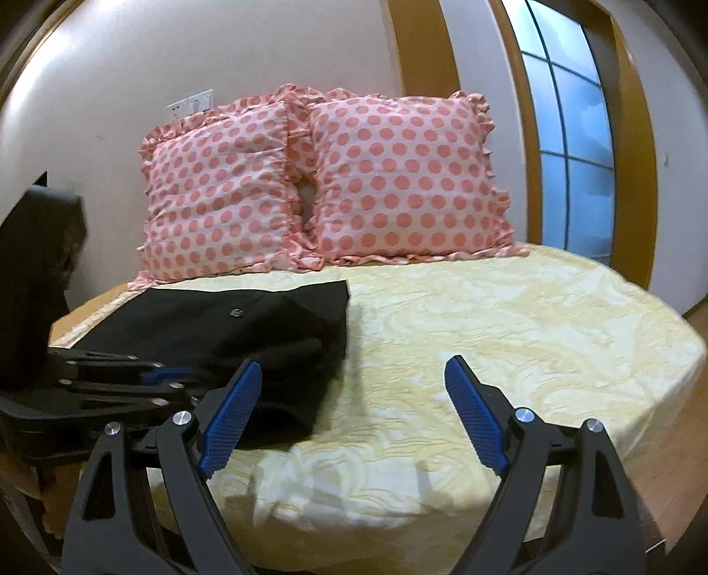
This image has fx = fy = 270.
<question>Need depth of the point at (237, 163) from the camera.</question>
<answer>53.2 cm</answer>
<question>Compare the point at (363, 252) with the point at (528, 292): which one is closer to the camera?</question>
<answer>the point at (528, 292)</answer>
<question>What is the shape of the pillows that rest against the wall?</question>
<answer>Square with ruffled edges</answer>
<question>Estimate how far the point at (330, 272) lies from the bed at pixel (487, 332) in the physical scene.</question>
<answer>30.1 cm</answer>
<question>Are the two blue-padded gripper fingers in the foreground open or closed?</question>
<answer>Open</answer>
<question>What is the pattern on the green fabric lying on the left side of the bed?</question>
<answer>The fabric is plain black, not green.</answer>
<question>Work out how much farther the point at (466, 212) lies from the camera than the bed at pixel (487, 332) does.</question>
<answer>23.8 cm</answer>
